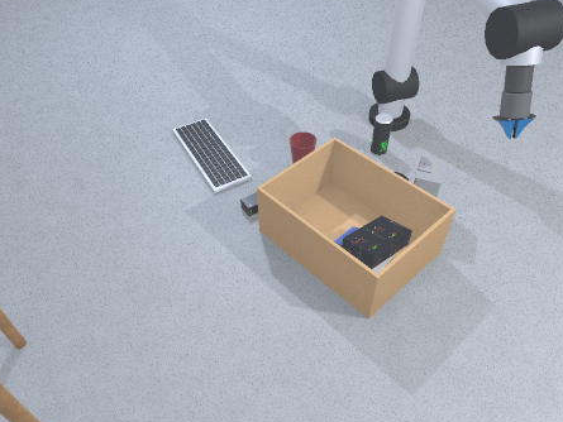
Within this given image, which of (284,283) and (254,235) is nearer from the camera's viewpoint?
(284,283)

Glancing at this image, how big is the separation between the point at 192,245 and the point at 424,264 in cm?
62.7

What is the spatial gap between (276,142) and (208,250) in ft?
1.670

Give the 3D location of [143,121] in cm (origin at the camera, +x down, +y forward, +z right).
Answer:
(-32.3, 177.1, -50.0)

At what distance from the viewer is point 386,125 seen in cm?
153.3

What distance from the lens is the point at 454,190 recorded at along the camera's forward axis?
4.951 feet

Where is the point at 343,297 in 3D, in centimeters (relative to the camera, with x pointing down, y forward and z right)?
(21.9, 124.0, 15.6)

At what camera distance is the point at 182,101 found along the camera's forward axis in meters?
1.854

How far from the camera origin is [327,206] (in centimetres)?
146.3

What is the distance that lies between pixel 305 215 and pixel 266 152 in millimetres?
316

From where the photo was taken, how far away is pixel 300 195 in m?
1.442

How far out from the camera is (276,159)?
1617mm

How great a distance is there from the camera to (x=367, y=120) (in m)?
1.755

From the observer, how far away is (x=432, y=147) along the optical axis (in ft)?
5.412

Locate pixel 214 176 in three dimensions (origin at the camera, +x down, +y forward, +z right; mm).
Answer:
(-110, 1545, -212)

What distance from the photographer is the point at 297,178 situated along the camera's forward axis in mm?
1384

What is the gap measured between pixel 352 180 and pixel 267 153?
13.11 inches

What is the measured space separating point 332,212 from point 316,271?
0.236 meters

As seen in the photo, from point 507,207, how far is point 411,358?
1.954 feet
